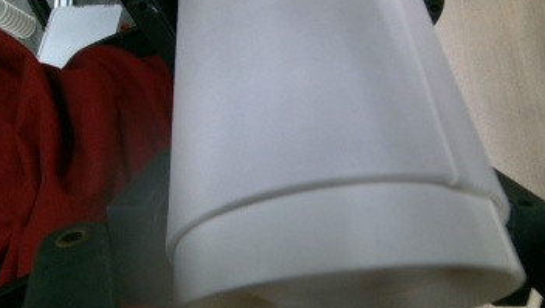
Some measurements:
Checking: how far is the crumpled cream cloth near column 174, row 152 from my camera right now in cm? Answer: The camera can't see the crumpled cream cloth from here.
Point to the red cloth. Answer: column 37, row 135
